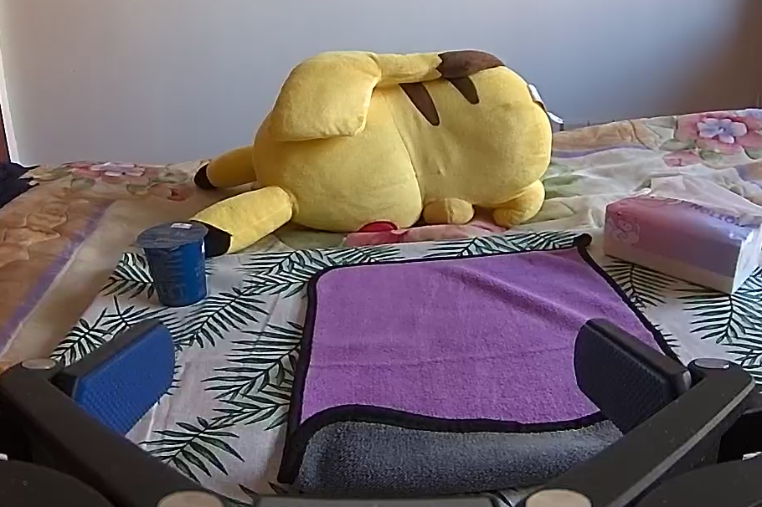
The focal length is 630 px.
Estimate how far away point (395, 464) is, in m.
0.33
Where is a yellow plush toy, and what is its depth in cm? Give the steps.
Pixel: (365, 139)
Opposite edges: (362, 51), (377, 221)
Apparent span = sqrt((377 - 362)^2 + (221 - 51)^2) = 171 px
True span: about 21.5 cm
Distance from the camera = focal length * true span / apparent span = 630 * 21.5 / 171 = 79.2 cm
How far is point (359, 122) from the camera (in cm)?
74.2
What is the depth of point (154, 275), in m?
0.56
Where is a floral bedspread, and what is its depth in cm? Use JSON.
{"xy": [12, 294], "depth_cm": 57.8}
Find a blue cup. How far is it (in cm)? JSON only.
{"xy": [174, 248], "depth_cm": 54.5}
